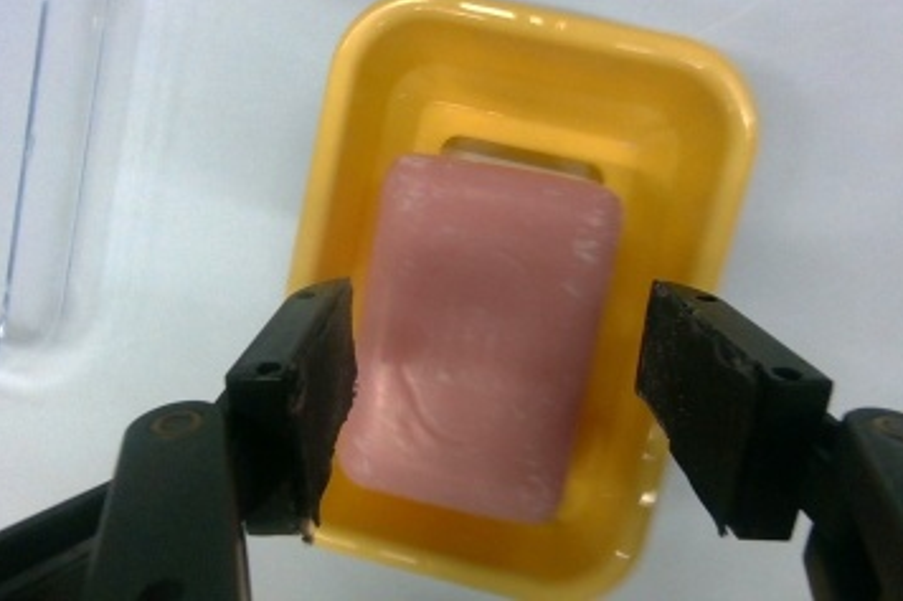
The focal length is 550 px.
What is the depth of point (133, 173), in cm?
16.3
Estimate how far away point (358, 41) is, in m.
0.118
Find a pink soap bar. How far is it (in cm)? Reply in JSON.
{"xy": [493, 249], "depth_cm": 11.5}
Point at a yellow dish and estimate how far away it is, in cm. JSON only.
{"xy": [556, 84], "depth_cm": 13.0}
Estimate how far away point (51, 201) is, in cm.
16.5
